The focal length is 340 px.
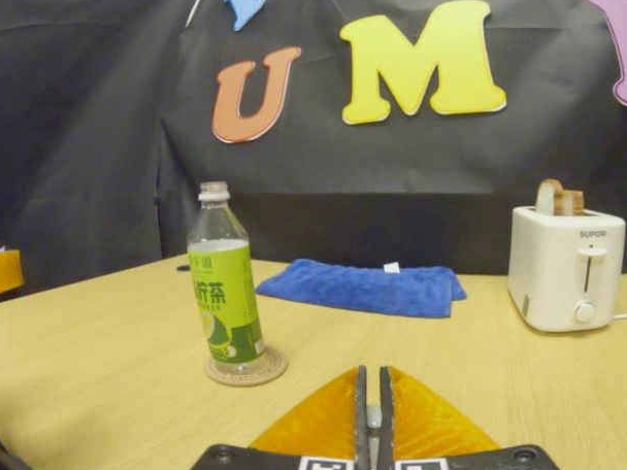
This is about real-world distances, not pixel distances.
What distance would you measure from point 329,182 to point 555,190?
1.659ft

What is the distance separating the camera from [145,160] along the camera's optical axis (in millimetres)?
1145

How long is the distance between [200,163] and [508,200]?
36.51 inches

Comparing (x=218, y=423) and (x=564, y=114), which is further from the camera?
(x=564, y=114)

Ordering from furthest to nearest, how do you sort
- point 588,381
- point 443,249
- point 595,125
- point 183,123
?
point 183,123 > point 443,249 > point 595,125 > point 588,381

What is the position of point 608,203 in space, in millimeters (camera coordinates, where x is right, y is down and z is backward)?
(546, -78, -457)

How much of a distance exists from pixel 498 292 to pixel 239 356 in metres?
0.445

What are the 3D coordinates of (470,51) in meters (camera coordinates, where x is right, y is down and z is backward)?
(0.305, -0.446, -0.557)

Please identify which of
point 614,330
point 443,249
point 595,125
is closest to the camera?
point 614,330

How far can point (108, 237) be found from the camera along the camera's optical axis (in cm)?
105.4

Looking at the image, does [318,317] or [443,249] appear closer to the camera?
[318,317]

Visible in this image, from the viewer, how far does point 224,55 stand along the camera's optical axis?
101.7cm

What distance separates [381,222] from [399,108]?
290mm

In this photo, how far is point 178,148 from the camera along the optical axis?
1.137 metres

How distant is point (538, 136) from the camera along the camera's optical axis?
1.668 ft

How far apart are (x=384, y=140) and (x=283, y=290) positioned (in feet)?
1.367

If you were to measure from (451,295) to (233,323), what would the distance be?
36.0 centimetres

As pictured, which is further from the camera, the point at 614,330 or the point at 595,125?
the point at 595,125

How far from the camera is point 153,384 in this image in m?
0.287

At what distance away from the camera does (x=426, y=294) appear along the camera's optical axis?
51.3 cm

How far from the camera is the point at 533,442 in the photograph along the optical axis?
15.9cm

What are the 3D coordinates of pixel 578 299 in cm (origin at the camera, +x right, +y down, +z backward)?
(31.8, 8.7, -31.3)

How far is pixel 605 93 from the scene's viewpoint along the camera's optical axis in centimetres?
39.9
